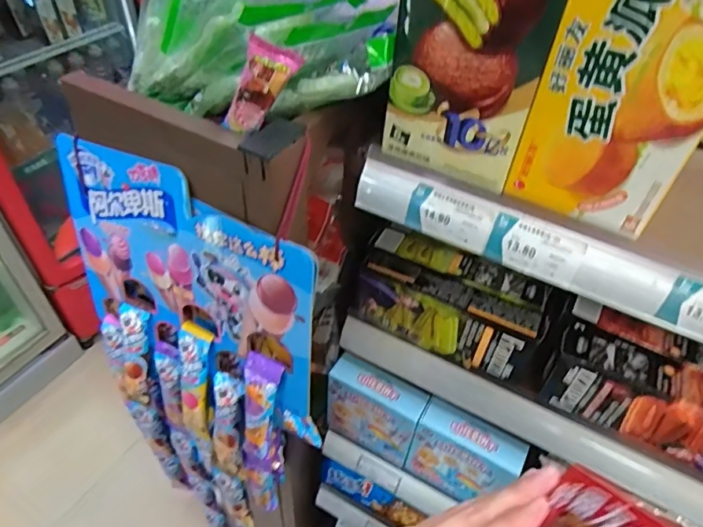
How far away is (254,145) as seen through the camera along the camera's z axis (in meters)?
0.375

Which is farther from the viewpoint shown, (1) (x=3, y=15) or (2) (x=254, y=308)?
(1) (x=3, y=15)

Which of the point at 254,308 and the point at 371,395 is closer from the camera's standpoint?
the point at 254,308

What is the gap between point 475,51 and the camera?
34.8 centimetres

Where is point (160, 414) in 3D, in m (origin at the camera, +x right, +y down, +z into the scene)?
(-0.247, 0.195, 0.638)

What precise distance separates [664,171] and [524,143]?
95mm

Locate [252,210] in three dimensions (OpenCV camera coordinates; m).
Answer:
(-0.083, -0.045, 0.416)

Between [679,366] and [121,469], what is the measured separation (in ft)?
4.872

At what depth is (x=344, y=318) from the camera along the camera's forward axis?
59.9 cm

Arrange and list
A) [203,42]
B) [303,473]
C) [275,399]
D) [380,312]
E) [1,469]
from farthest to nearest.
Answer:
1. [1,469]
2. [303,473]
3. [380,312]
4. [275,399]
5. [203,42]

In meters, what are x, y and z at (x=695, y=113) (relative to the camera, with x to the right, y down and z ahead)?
(0.213, -0.093, 0.307)

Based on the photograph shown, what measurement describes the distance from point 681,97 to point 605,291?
0.472ft

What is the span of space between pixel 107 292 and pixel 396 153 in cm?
37.3

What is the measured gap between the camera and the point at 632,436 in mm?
491

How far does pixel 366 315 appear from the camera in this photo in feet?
1.878

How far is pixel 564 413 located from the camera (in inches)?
20.29

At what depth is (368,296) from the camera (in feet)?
1.827

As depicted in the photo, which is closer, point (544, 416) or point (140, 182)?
point (140, 182)

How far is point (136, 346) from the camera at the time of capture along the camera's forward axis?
555mm

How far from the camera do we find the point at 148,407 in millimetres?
612

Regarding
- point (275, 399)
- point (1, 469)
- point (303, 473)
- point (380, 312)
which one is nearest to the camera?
point (275, 399)

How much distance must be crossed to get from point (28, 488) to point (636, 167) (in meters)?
1.685

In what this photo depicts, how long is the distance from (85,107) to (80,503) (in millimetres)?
1339
